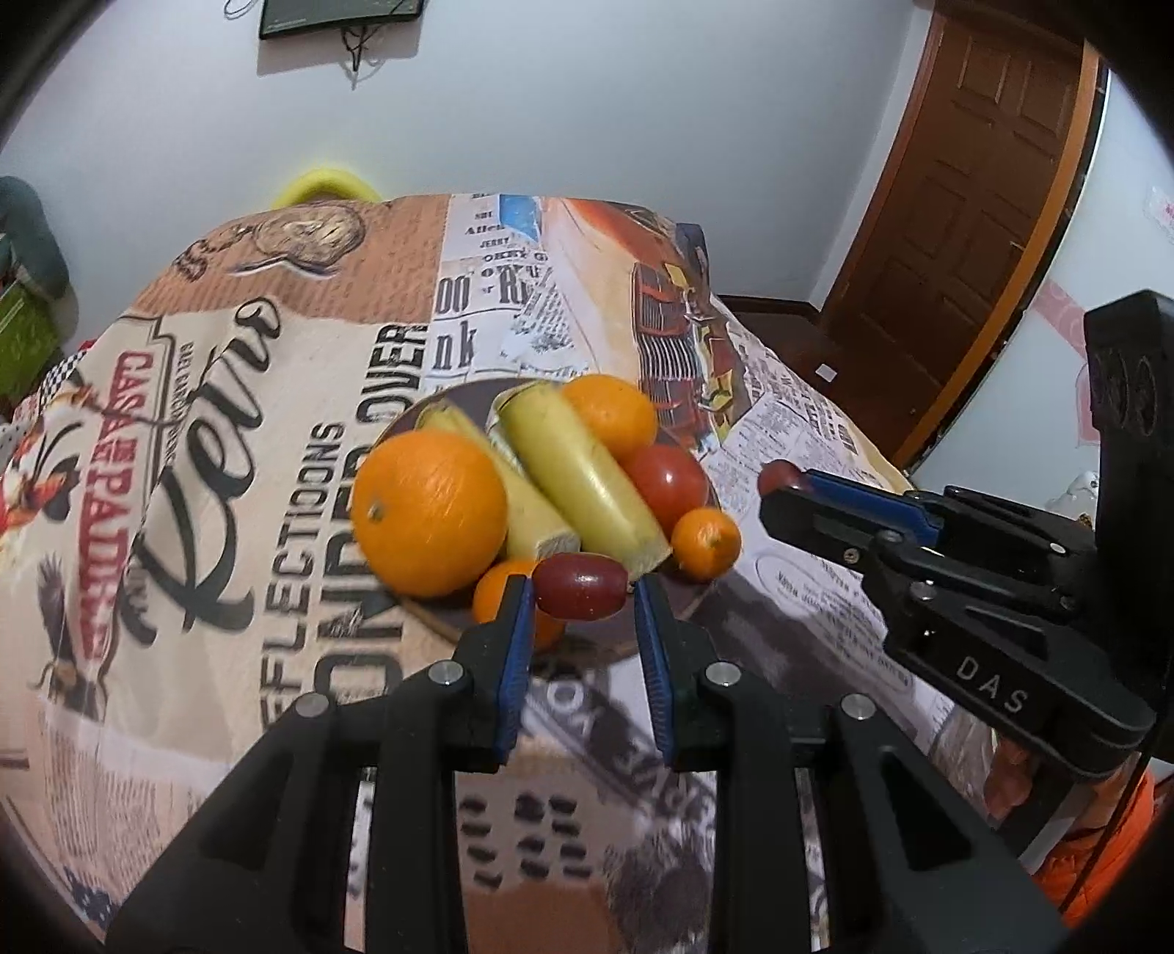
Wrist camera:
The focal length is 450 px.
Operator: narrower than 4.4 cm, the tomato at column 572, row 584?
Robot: yes
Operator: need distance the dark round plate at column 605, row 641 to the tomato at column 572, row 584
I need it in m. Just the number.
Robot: 0.083
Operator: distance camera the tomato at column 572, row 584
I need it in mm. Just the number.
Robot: 116
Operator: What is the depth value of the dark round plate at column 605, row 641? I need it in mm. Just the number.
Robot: 186
